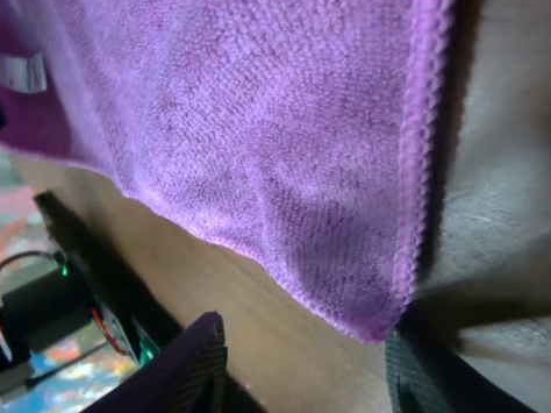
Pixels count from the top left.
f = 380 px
The purple cloth at 245,104 lies at roughly 9.6 cm from the camera.
The small white tag lies at roughly 21.2 cm from the camera.
Aiming the tool tip at the purple cloth at 245,104 without moving forward requires 1.5 cm left and 5.4 cm up.
For the TCP to aim directly at the small white tag, the required in-plane correction is 16.2 cm left and 5.1 cm up.
